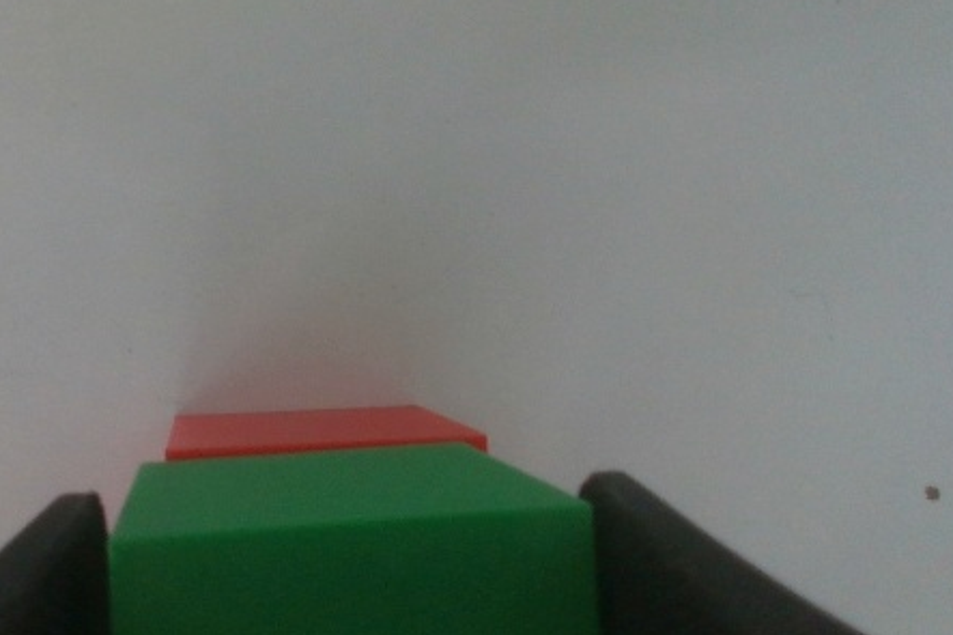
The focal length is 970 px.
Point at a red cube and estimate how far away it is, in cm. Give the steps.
Pixel: (323, 435)
Edges: (170, 436), (469, 427)
Size in pixels = √((469 - 170)² + (436 - 427)²) = 299 px
Physical size ≈ 6.0 cm
Depth = focal length × physical size / size in pixels = 970 × 6.0 / 299 = 19.5 cm
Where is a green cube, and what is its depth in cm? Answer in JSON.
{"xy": [351, 584], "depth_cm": 10.4}
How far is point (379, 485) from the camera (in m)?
0.132
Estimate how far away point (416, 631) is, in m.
0.105
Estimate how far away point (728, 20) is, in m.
0.207
